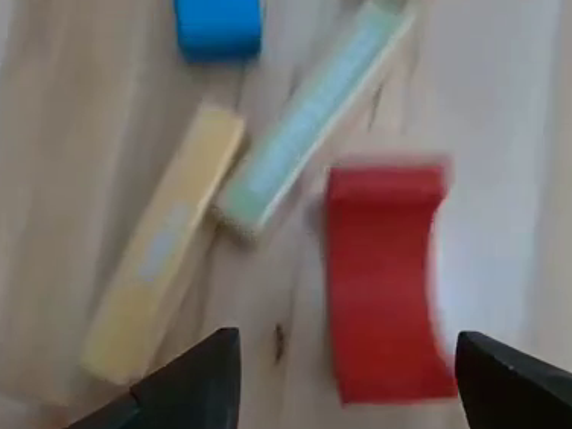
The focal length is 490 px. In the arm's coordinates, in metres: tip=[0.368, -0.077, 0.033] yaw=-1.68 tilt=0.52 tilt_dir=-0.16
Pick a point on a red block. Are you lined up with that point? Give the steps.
Red block: at (384, 279)
Where the gripper would land: (343, 349)
Error right in the picture ≈ 0.011 m
Error up in the picture ≈ 0.019 m
Picture right, in the arm's axes = (cos(yaw), sin(yaw)) = (cos(-1.68), sin(-1.68)) = (-0.109, -0.994)
Picture up, in the arm's axes = (-sin(yaw), cos(yaw)) = (0.994, -0.109)
Move = error right × picture right + error up × picture up = 0.011 × (-0.109, -0.994) + 0.019 × (0.994, -0.109) = (0.018, -0.013) m
Target = tip + move = (0.368, -0.077) + (0.018, -0.013) = (0.386, -0.090) m
Length of the move = √(0.018² + (-0.013)²) = 0.022 m
Lined up (within 0.02 m)? 0.022 ≥ 0.02, so no
